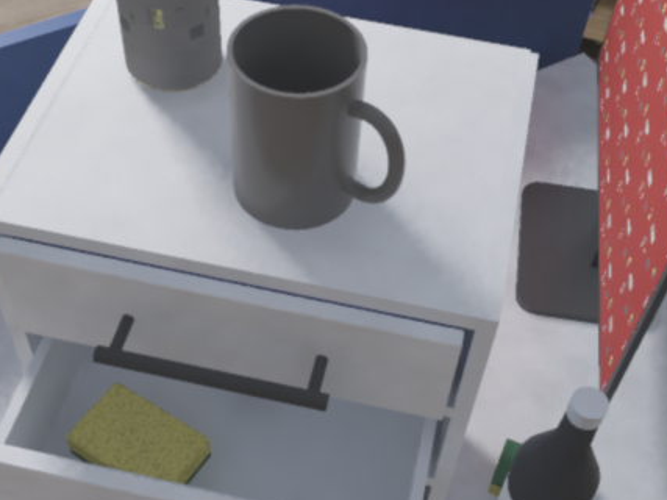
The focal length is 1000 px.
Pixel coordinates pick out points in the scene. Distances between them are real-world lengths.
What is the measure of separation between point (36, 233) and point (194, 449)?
7.75 inches

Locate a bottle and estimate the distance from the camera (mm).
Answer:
(545, 494), 849 mm

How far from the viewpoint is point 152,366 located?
59.8cm

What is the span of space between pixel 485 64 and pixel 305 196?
0.665 ft

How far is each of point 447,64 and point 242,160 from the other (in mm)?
200

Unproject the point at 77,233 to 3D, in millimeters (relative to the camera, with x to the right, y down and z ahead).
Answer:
(-152, -10, 593)

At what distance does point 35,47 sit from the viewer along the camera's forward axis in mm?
1033

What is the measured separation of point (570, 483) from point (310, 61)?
44.8cm

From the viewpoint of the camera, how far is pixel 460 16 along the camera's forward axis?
135.3 centimetres

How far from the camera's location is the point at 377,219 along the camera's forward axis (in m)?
0.61

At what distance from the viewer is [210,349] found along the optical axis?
632 millimetres

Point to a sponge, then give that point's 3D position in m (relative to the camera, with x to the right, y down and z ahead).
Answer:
(138,438), at (-0.138, 0.133, 0.702)

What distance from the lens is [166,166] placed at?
0.63 metres

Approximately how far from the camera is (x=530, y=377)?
1.16 meters

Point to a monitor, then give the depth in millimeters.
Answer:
(636,144), 1058 millimeters

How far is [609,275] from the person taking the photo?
3.556 ft

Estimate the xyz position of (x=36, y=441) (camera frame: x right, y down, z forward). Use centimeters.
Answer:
(-21.1, 13.6, 70.5)

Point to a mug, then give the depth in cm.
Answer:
[302,133], 54.1 cm
